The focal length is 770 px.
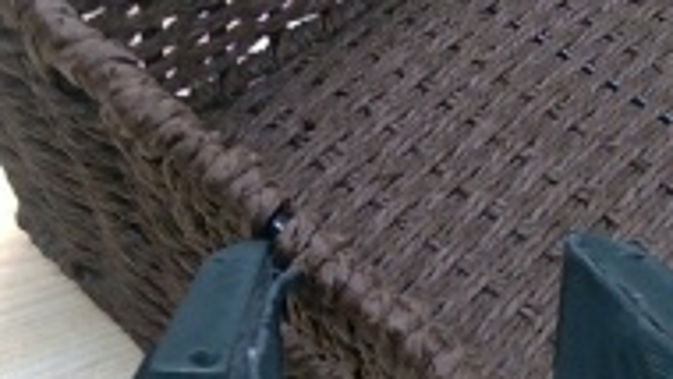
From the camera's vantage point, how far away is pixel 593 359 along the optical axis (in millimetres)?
87

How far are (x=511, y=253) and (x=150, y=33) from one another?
127 millimetres

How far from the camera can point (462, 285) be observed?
228mm

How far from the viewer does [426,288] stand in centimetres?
22.7

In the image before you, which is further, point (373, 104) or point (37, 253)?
point (373, 104)

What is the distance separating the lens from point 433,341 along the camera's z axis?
0.092m

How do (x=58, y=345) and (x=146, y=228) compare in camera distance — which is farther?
(x=58, y=345)

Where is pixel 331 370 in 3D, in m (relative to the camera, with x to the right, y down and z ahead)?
(-0.001, 0.028, 0.118)

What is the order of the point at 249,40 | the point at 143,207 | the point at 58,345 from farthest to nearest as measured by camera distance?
1. the point at 249,40
2. the point at 58,345
3. the point at 143,207

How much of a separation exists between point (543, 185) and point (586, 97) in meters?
0.045

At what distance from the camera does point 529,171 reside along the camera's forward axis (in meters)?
0.255

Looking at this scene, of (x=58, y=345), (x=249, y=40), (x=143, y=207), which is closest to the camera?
(x=143, y=207)

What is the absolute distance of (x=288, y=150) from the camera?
25.3 centimetres

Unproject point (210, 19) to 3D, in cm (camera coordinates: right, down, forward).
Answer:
(-3.9, -5.2, 24.4)

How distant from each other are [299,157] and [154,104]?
14.1 cm

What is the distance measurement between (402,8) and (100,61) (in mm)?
195

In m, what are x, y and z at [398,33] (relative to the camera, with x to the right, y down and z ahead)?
(0.023, -0.057, 0.287)

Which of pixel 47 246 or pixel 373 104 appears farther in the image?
pixel 373 104

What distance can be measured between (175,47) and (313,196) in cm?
6.2

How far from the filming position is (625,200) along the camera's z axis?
0.251 meters

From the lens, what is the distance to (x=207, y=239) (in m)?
0.124

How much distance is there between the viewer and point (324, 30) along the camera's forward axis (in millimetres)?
281

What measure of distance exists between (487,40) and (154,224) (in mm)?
178
